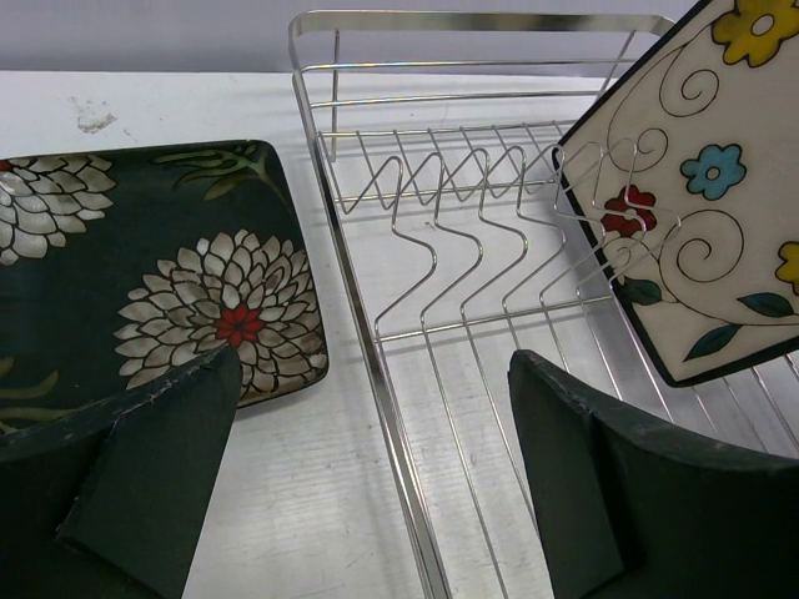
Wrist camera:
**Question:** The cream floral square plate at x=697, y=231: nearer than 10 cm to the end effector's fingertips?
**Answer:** no

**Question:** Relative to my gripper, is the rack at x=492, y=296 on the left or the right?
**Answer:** right

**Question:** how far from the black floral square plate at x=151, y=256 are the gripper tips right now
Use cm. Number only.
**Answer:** 23.3

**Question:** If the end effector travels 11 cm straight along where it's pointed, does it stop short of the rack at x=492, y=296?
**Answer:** yes

